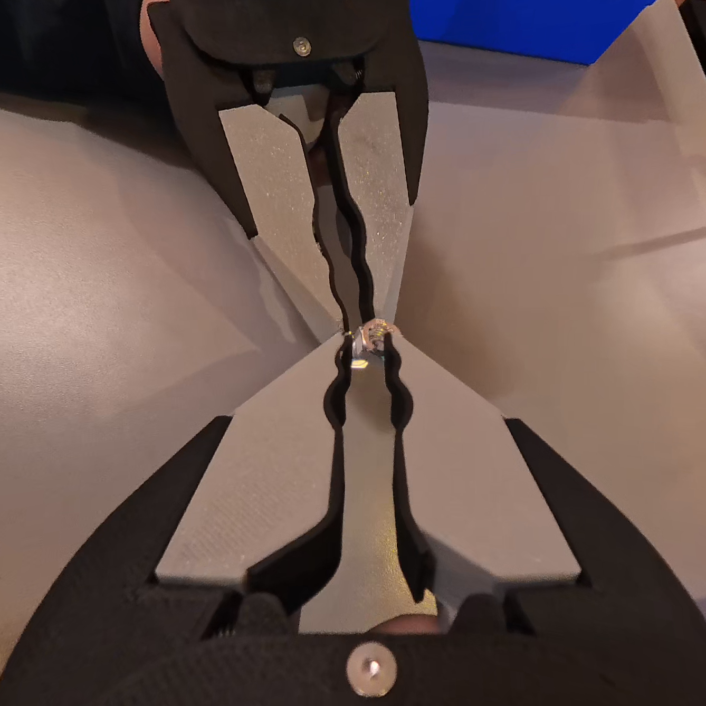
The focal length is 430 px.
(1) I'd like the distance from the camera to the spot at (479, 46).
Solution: Around 32.9 cm.
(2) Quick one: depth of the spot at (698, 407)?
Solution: The depth is 27.4 cm.
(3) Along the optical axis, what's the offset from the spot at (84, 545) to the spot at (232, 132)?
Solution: Just about 8.2 cm.
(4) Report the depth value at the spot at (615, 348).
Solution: About 27.5 cm from the camera.
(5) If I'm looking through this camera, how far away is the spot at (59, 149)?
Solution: Close to 24.3 cm.
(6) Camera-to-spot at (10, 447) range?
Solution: Maybe 19.5 cm.
